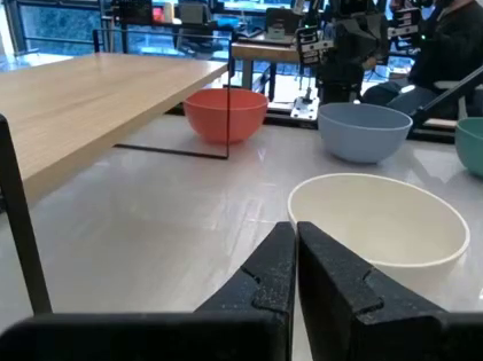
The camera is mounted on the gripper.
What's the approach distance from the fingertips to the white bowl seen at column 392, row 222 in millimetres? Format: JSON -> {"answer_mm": 220}
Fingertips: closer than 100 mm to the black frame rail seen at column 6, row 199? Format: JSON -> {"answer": false}
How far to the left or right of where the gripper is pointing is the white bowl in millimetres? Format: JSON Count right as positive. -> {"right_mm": 115}
